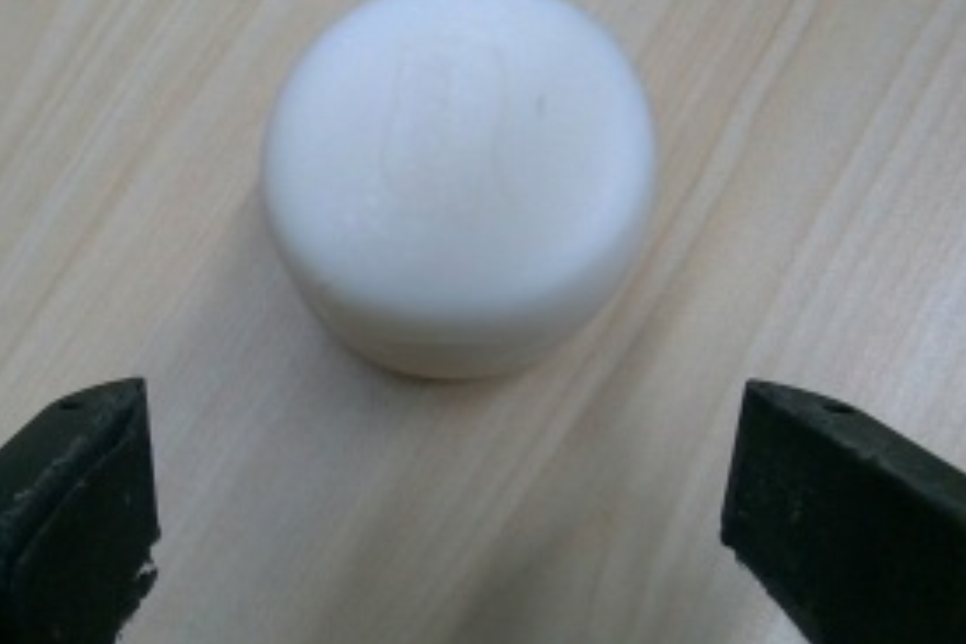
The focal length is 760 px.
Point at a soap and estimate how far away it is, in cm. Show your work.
Location: (460, 169)
Edges: (303, 291), (622, 52)
Span in pixels = √((622 − 303)² + (291 − 52)²) = 399 px
Physical span ≈ 6.3 cm
Depth = focal length × physical span ÷ span in pixels = 760 × 6.3 ÷ 399 = 12.0 cm
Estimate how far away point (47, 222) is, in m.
0.167
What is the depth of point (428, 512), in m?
0.139
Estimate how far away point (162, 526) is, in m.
0.147
